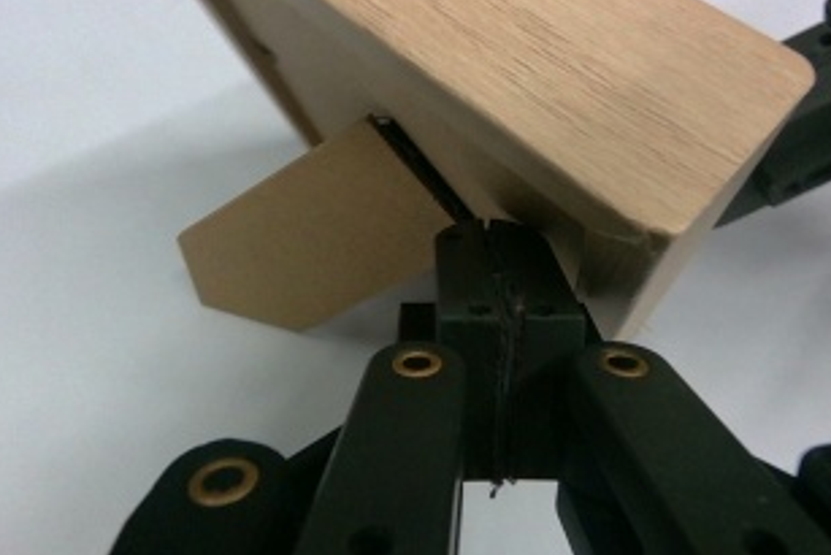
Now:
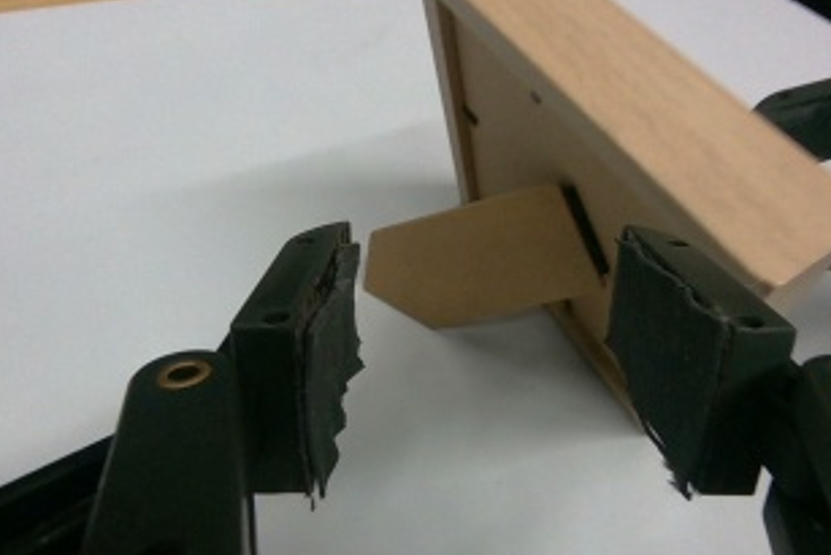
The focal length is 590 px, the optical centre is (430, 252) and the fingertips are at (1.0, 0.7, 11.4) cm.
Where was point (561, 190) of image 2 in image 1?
[377, 130]
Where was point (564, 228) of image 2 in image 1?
[398, 179]
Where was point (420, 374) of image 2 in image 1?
[287, 390]
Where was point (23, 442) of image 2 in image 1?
out of view
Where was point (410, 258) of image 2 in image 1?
[234, 257]
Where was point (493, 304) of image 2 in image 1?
[347, 293]
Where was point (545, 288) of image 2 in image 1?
[404, 259]
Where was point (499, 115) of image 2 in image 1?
[288, 42]
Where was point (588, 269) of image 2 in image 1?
[446, 223]
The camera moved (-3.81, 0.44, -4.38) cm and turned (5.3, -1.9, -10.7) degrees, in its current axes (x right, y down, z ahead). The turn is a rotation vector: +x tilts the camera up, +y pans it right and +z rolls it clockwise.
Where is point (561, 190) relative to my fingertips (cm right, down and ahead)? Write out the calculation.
Match in image 1: (377, 130)
Lens distortion: small
Corrected for the turn = (377, 130) rotated by (-5.3, 1.9, 10.7) degrees = (415, 180)
Disparity in x = 415 − 561 = -146 px
Pixels from centre = 415 − 430 = -15 px
Depth = (focal length × move right − pixels from centre × move ahead) ÷ disparity = (590 × (-3.81) − (-15) × (-4.38)) ÷ (-146) = (-2247.9 − 65.7) ÷ (-146) = -2313.6 ÷ (-146) = 15.8 cm
Right of the camera = (x − centre x) × depth ÷ focal length = (561 − 430) × 15.8 ÷ 590 = 3.5 cm
Down from the camera = (y − centre y) × depth ÷ focal length = (190 − 252) × 15.8 ÷ 590 = -1.7 cm
From the fingertips = (right, down, depth) − fingertips = (3.5, -1.7, 15.8) − (1.0, 0.7, 11.4) = (2.5, -2.4, 4.4) cm
Would closing now pinch that exact spot? no
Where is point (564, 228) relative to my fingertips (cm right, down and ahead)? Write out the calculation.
Match in image 1: (398, 179)
Lens distortion: small
Corrected for the turn = (398, 179) rotated by (-5.3, 1.9, 10.7) degrees = (427, 231)
Disparity in x = 427 − 564 = -137 px
Pixels from centre = 427 − 430 = -3 px
Depth = (focal length × move right − pixels from centre × move ahead) ÷ disparity = (590 × (-3.81) − (-3) × (-4.38)) ÷ (-137) = (-2247.9 − 13.14) ÷ (-137) = -2261.04 ÷ (-137) = 16.5 cm
Right of the camera = (x − centre x) × depth ÷ focal length = (564 − 430) × 16.5 ÷ 590 = 3.7 cm
Down from the camera = (y − centre y) × depth ÷ focal length = (228 − 252) × 16.5 ÷ 590 = -0.7 cm
From the fingertips = (right, down, depth) − fingertips = (3.7, -0.7, 16.5) − (1.0, 0.7, 11.4) = (2.7, -1.4, 5.1) cm
Would closing now pinch that exact spot? no
